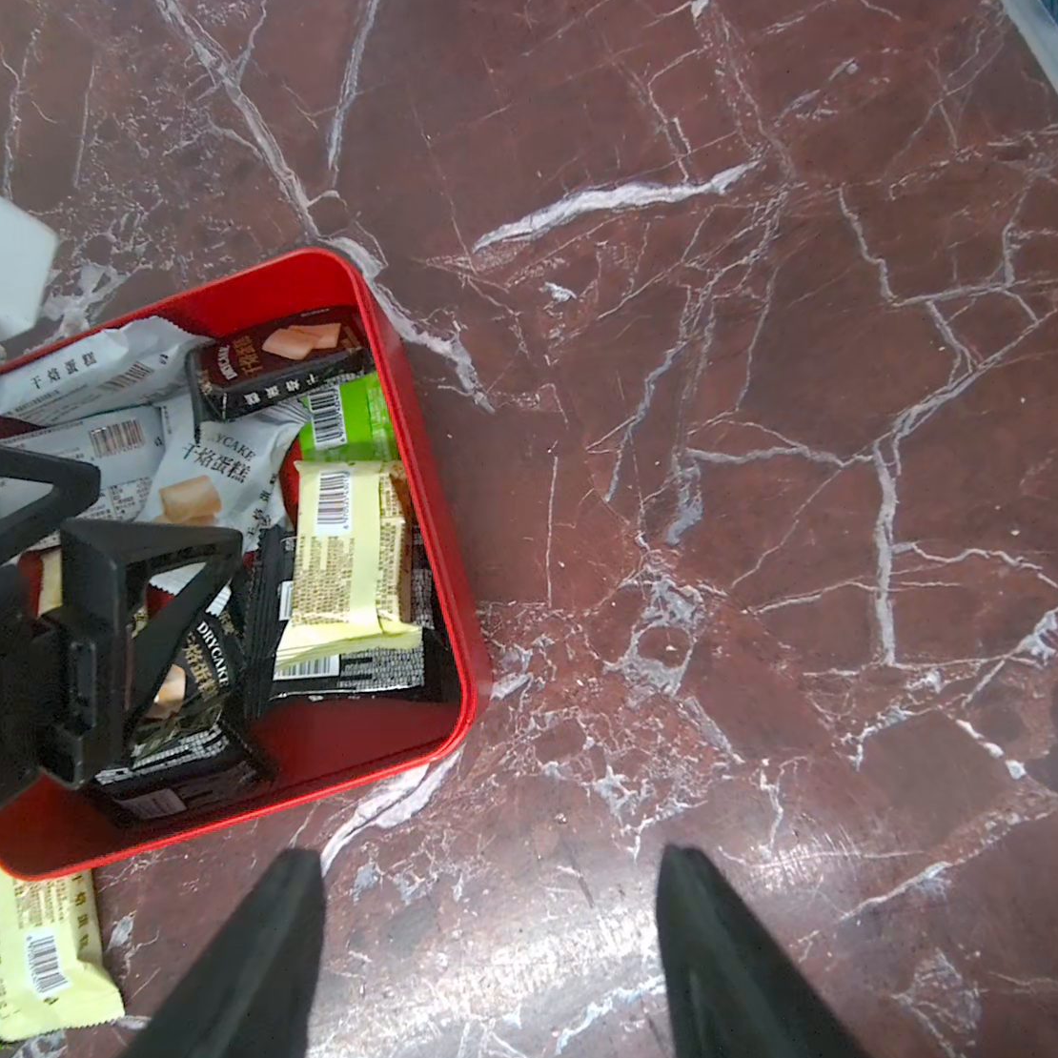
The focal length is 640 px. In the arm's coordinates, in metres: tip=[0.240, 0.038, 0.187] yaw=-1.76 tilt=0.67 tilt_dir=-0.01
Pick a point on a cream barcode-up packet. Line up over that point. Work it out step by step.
Cream barcode-up packet: pixel (53, 989)
Where the gripper would land: (547, 733)
Error right in the image ≈ -0.208 m
Error up in the image ≈ -0.101 m
Image right, in the arm's axes = (cos(yaw), sin(yaw)) = (cos(-1.76), sin(-1.76)) = (-0.188, -0.982)
Image up, in the arm's axes = (-sin(yaw), cos(yaw)) = (0.982, -0.188)
Move = error right * image right + error up * image up = -0.208 * (-0.188, -0.982) + (-0.101) * (0.982, -0.188) = (-0.060, 0.223) m
Target = tip + move = (0.240, 0.038) + (-0.060, 0.223) = (0.180, 0.261) m
Distance to move = sqrt((-0.060)^2 + 0.223^2) = 0.231 m
Already lined up (within 0.02 m)? 0.231 >= 0.02, so no
